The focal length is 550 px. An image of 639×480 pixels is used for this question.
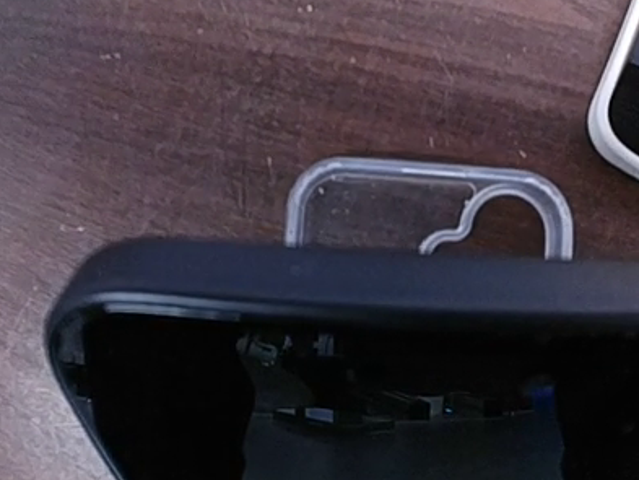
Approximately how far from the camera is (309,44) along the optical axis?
0.159 m

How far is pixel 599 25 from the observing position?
0.150 m

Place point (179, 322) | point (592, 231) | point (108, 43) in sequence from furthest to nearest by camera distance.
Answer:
point (108, 43) → point (592, 231) → point (179, 322)

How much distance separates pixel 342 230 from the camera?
0.500 feet

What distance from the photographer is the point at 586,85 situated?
0.149 meters

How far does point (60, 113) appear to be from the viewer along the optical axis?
0.167 metres

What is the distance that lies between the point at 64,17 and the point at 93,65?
2.6 centimetres

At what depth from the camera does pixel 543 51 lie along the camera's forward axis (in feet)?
0.495

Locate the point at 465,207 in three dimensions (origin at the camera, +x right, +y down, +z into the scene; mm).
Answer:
(41, -9, 149)

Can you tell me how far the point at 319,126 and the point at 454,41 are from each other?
4.8 cm

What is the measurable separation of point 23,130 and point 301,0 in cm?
10.2

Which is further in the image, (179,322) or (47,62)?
(47,62)

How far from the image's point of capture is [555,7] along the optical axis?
0.152 meters

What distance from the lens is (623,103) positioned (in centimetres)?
13.7

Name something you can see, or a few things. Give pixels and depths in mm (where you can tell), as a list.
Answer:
- black phone (418, 324): 38 mm
- clear case (426, 207)

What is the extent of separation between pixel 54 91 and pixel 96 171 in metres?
0.035

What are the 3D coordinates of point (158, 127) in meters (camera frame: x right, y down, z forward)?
(-0.050, -0.034, 0.162)

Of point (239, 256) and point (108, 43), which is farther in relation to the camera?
point (108, 43)
